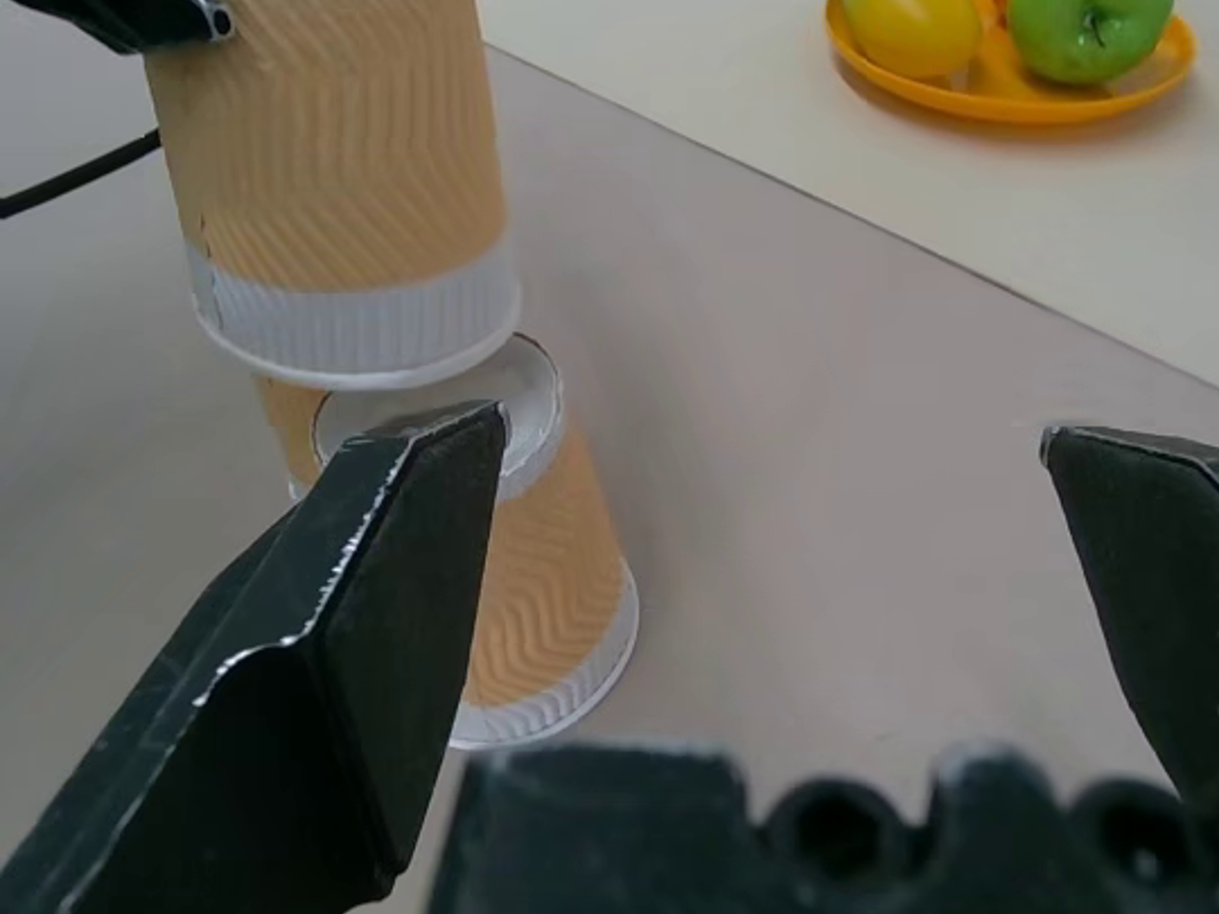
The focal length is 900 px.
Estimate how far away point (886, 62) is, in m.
0.45
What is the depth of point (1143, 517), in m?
0.08
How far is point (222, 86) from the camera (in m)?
0.14
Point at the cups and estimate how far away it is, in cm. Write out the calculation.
Location: (326, 118)
Endpoints: (163, 132), (487, 82)
Size in pixels = √((487 − 163)² + (132 − 82)²) = 328 px
Real size ≈ 5.5 cm
Depth = focal length × real size / size in pixels = 900 × 5.5 / 328 = 15.1 cm
